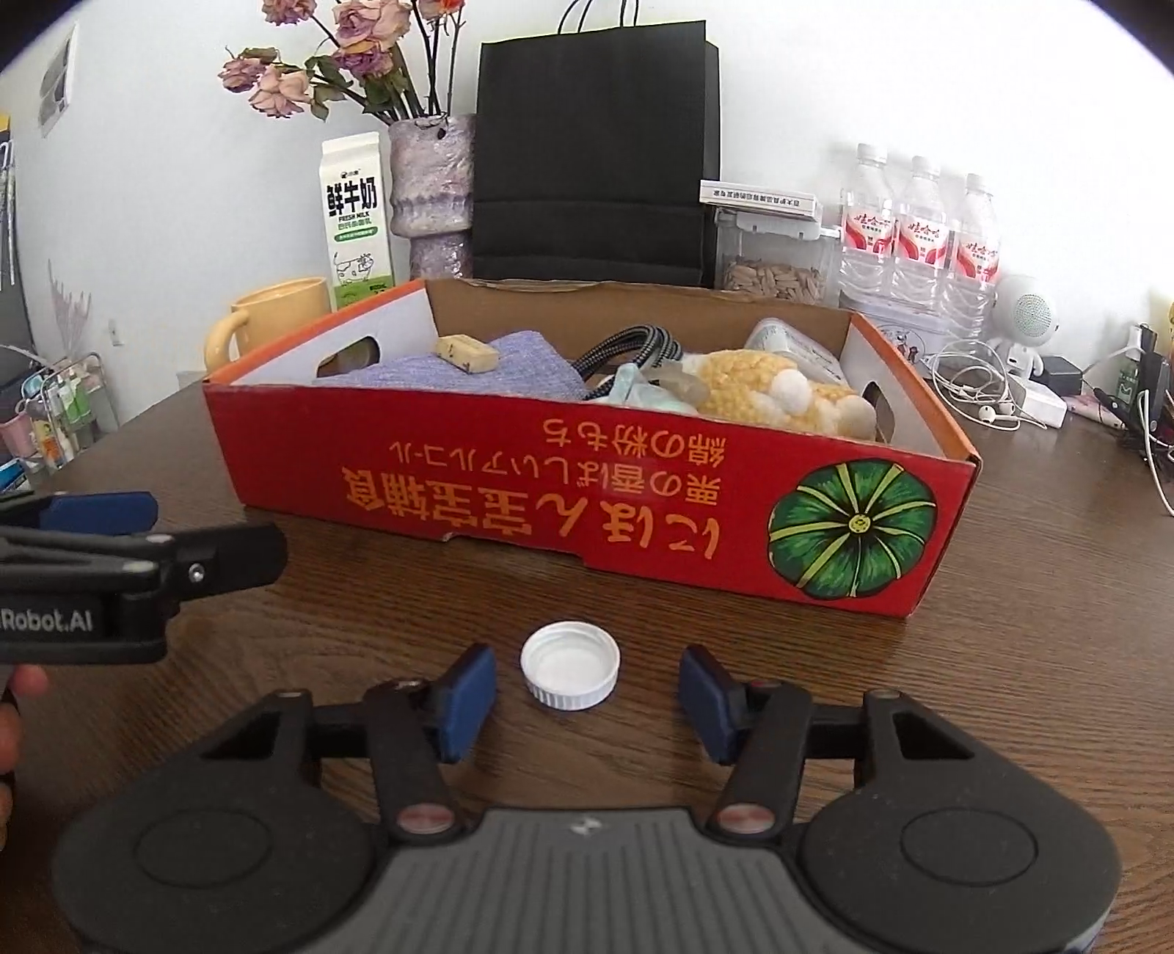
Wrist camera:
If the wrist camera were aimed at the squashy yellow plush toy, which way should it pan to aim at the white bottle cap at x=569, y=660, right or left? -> left
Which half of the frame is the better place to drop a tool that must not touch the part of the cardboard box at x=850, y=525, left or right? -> left
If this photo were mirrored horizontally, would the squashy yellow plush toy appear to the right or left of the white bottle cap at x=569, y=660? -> left
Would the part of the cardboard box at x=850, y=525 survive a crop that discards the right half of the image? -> no
